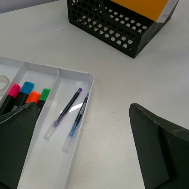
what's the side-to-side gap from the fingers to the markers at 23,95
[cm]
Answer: 15 cm to the left
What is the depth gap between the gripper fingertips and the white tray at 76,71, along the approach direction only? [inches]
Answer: around 8 in
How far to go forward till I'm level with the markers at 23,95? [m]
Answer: around 0.15 m
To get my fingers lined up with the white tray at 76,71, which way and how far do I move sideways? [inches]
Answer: 1 in to the left
